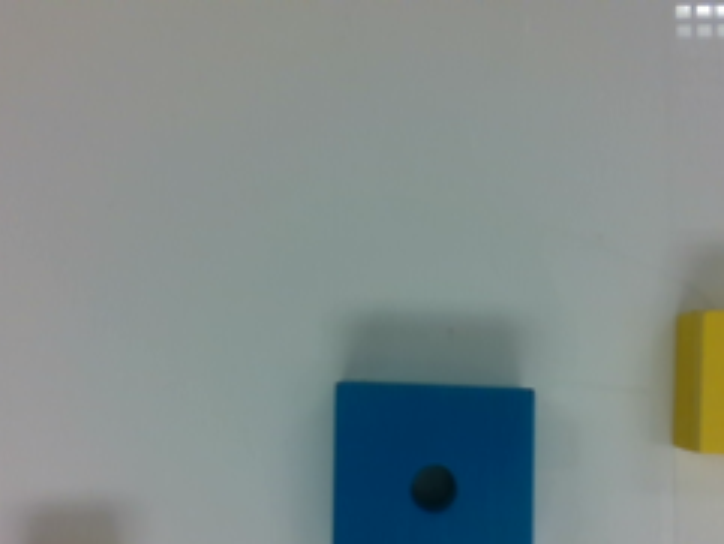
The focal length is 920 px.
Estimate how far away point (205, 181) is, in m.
0.345
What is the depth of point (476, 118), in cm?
34.6
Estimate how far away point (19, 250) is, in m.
0.345
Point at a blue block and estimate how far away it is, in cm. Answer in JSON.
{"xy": [434, 458], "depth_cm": 31.7}
